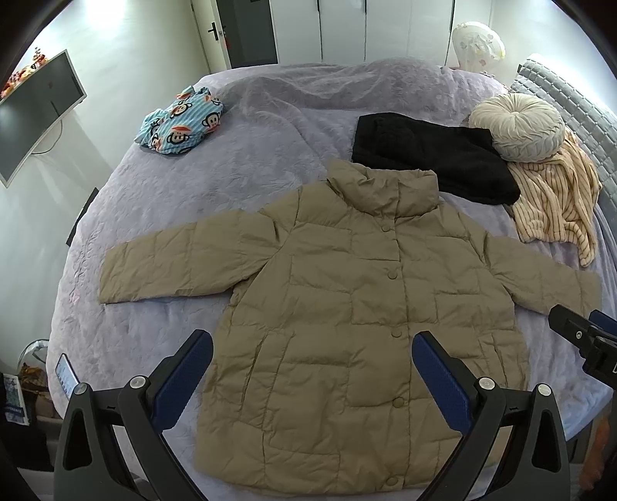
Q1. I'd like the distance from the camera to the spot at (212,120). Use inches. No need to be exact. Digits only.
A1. 24

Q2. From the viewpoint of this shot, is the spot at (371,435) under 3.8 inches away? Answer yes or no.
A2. no

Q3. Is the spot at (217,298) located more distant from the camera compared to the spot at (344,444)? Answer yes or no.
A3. yes

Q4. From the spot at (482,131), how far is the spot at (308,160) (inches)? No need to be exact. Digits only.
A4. 21

